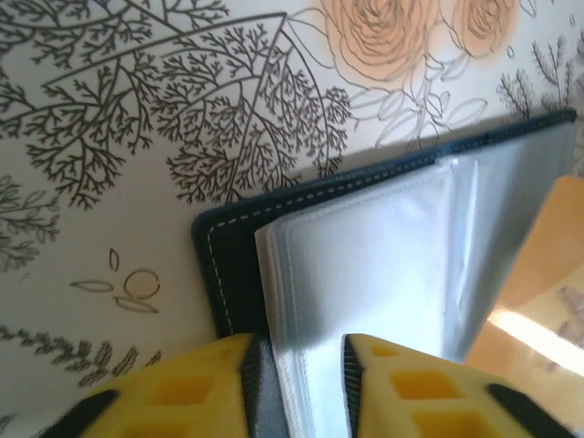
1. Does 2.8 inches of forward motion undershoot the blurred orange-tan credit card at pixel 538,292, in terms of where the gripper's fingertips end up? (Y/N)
N
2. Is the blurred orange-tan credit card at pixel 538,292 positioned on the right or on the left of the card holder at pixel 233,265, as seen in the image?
right
